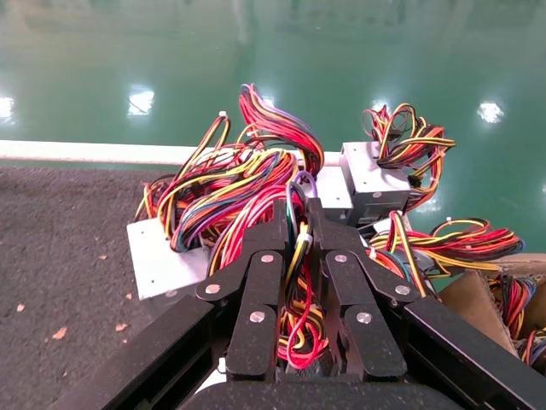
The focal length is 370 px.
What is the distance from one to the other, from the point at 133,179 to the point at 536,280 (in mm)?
581

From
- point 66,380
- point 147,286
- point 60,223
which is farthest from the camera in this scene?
point 60,223

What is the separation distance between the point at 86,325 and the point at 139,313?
0.201ft

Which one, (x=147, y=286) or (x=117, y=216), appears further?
(x=117, y=216)

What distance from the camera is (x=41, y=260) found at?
496 millimetres

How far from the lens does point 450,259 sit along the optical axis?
0.363m

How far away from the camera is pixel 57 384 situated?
402 millimetres

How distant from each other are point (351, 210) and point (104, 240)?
0.345 m

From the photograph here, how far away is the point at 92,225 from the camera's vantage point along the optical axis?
53.8 centimetres

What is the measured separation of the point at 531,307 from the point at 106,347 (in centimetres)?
52.1

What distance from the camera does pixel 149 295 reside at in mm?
322

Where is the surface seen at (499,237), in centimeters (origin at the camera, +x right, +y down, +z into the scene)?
(23.5, 3.3, 37.8)

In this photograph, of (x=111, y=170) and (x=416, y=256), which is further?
(x=111, y=170)

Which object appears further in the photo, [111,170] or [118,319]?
[111,170]

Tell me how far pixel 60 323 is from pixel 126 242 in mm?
130

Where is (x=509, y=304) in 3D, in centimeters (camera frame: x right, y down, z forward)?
(25.3, 10.6, 38.9)

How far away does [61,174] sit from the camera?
0.594m

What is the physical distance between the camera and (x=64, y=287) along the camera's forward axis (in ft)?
1.554

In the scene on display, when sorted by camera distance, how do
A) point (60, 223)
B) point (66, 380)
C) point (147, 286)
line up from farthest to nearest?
point (60, 223) > point (66, 380) > point (147, 286)

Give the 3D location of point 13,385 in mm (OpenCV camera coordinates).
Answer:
(-281, 196, 400)

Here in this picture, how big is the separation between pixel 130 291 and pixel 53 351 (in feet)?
0.342

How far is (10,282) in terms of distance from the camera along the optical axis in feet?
1.552

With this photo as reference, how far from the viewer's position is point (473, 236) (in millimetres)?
372
